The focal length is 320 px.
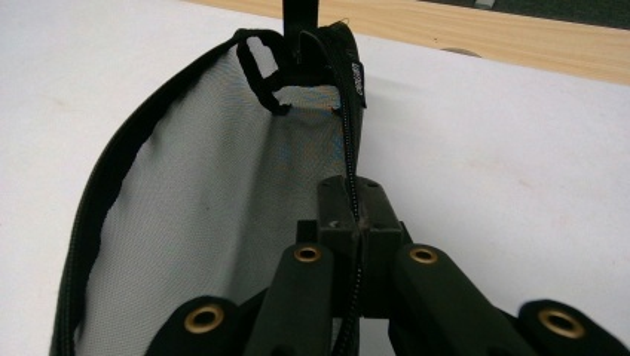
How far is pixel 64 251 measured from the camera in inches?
7.05

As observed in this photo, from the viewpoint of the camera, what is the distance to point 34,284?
170mm

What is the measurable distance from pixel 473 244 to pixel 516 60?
0.496ft

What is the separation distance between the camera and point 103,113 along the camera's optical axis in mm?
239

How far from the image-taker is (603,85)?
0.632 feet

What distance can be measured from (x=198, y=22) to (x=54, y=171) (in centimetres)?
17.0

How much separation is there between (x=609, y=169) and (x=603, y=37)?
0.123m

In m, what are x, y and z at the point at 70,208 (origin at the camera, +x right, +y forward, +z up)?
(-0.148, 0.195, -0.019)

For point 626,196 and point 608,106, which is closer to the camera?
point 626,196

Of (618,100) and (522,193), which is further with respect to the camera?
(618,100)

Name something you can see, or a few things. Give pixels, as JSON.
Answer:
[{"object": "mesh panel", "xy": [216, 223]}]

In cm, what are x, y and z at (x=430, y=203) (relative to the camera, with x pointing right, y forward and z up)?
(6.0, 16.6, -1.4)

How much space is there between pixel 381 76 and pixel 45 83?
27.4 cm

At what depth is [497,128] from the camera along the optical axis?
18.6 cm

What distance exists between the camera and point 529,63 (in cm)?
22.2

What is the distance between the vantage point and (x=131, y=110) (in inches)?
9.29

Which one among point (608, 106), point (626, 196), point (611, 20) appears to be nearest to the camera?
point (626, 196)

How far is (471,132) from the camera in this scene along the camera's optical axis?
0.186 m
